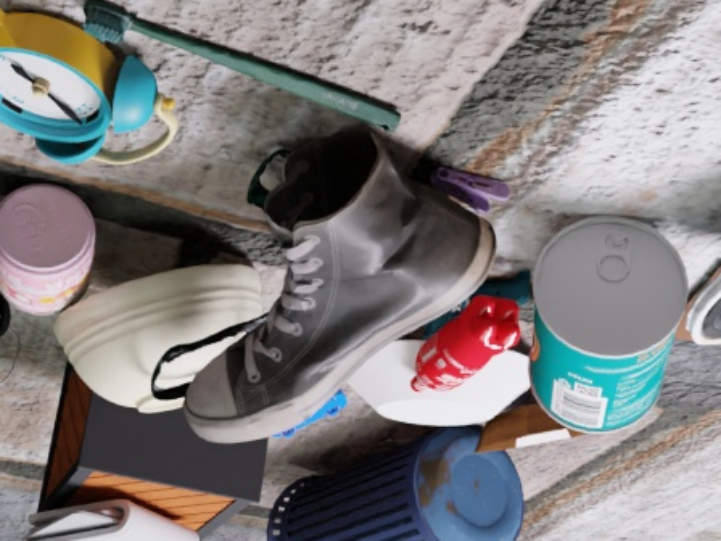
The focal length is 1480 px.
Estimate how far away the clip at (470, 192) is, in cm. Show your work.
Edge pixels: (429, 179), (508, 201)
Actual span across the line of sight ≈ 5.2 cm
Apparent span = √((508 - 429)² + (201 - 179)²) = 82 px
Depth = focal length · actual span / apparent span = 1480 · 5.2 / 82 = 93.9 cm
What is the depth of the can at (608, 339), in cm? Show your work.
Edge pixels: (606, 216), (606, 432)
Actual span across the line of sight ≈ 14.8 cm
Apparent span = 432 - 216 = 216 px
Depth = focal length · actual span / apparent span = 1480 · 14.8 / 216 = 101.4 cm
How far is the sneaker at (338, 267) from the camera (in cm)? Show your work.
Edge pixels: (191, 430), (482, 215)
Actual span across the line of sight ≈ 22.6 cm
Apparent span = √((482 - 191)² + (430 - 215)²) = 362 px
Depth = focal length · actual span / apparent span = 1480 · 22.6 / 362 = 92.4 cm
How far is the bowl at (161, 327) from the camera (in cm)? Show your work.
Edge pixels: (60, 348), (282, 274)
Actual span across the line of sight ≈ 16.8 cm
Apparent span = √((282 - 60)² + (348 - 274)²) = 234 px
Depth = focal length · actual span / apparent span = 1480 · 16.8 / 234 = 106.3 cm
